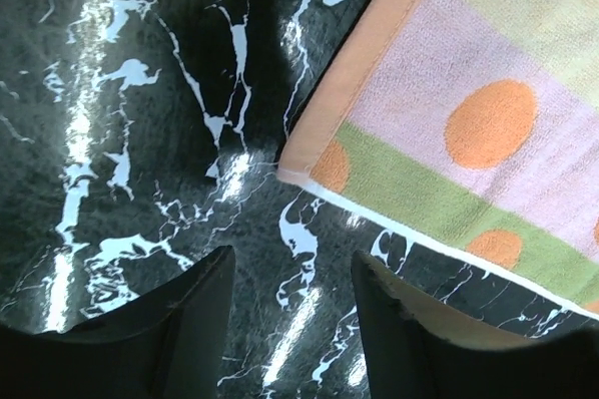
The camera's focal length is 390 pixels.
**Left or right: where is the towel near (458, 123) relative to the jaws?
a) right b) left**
a)

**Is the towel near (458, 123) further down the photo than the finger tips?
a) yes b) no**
b)

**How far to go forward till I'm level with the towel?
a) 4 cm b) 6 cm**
b)

